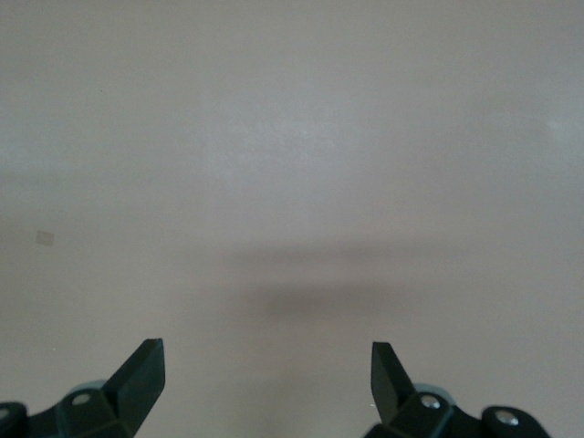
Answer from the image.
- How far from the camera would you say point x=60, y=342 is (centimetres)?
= 61.2
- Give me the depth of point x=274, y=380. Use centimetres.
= 61.2
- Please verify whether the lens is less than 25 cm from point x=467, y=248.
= no
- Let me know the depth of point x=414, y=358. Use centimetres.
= 60.4
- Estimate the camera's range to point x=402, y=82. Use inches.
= 22.0
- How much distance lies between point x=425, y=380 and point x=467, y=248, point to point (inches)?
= 9.4
